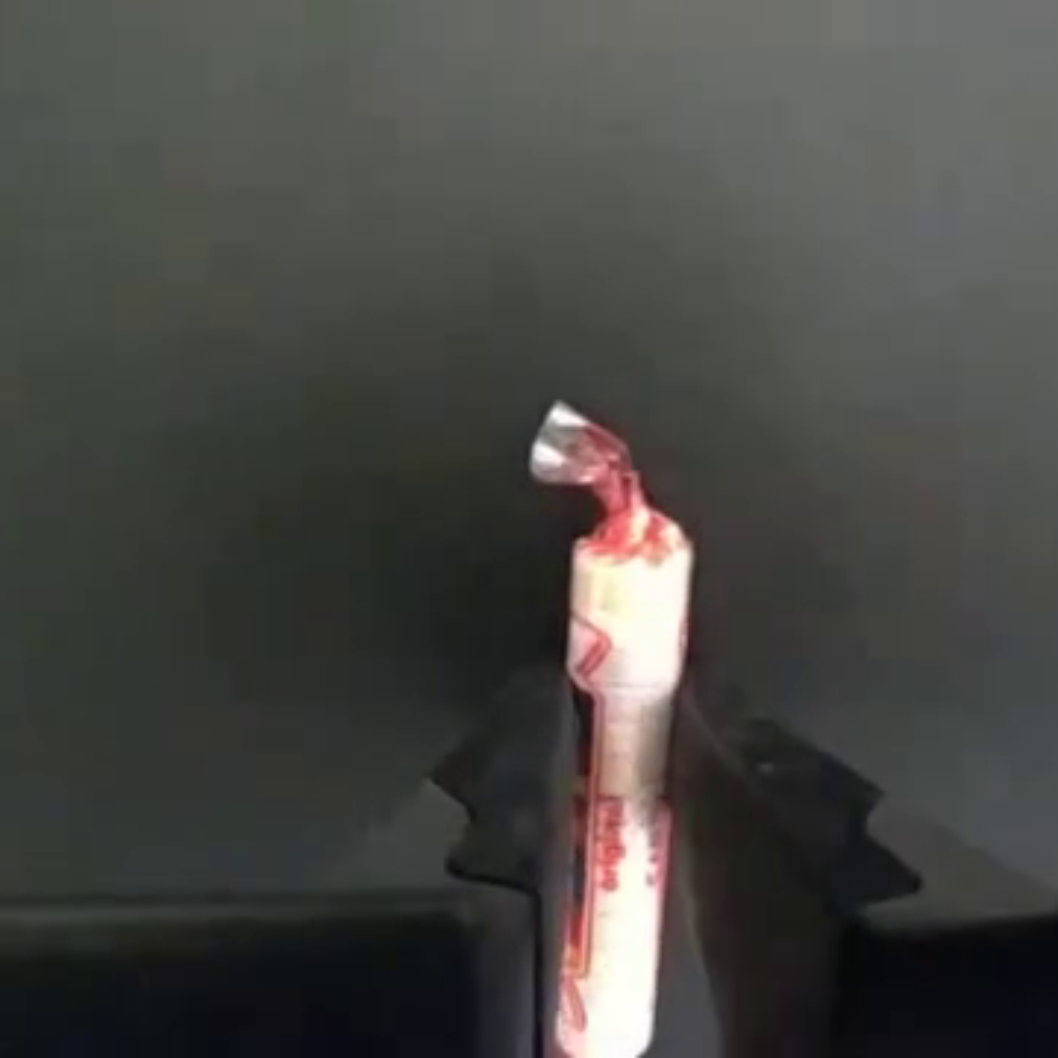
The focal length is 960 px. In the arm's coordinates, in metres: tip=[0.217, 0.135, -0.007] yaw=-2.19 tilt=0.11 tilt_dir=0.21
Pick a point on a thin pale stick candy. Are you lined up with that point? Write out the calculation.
Thin pale stick candy: pixel (624, 630)
Where the gripper would land: (634, 694)
Offset right in the image ≈ -0.001 m
Offset up in the image ≈ 0.014 m
Image right, in the arm's axes = (cos(yaw), sin(yaw)) = (cos(-2.19), sin(-2.19)) = (-0.580, -0.814)
Image up, in the arm's axes = (-sin(yaw), cos(yaw)) = (0.814, -0.580)
Move = offset right × image right + offset up × image up = -0.001 × (-0.580, -0.814) + 0.014 × (0.814, -0.580) = (0.012, -0.007) m
Goal = tip + move = (0.217, 0.135) + (0.012, -0.007) = (0.229, 0.128) m
Length of the move = √(0.012² + (-0.007)²) = 0.014 m
Lined up (within 0.02 m)? 0.014 < 0.02, so yes
